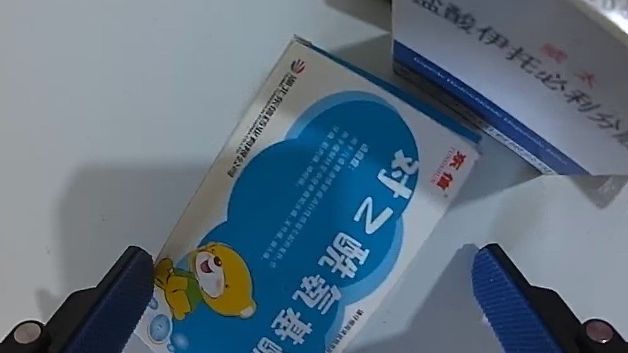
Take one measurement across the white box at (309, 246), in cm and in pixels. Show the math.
Real size: about 5.9 cm
Endpoints: (205, 177), (384, 295)
Size in pixels = sqrt((384 - 205)^2 + (295 - 177)^2) = 214 px
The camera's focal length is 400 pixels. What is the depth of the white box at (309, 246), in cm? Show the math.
Depth = focal length * real size / size in pixels = 400 * 5.9 / 214 = 11.0 cm
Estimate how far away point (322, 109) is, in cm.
10.4
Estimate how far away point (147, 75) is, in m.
0.138
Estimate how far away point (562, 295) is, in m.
0.106
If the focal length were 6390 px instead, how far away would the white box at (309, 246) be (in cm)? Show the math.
Depth = focal length * real size / size in pixels = 6390 * 5.9 / 214 = 176.2 cm
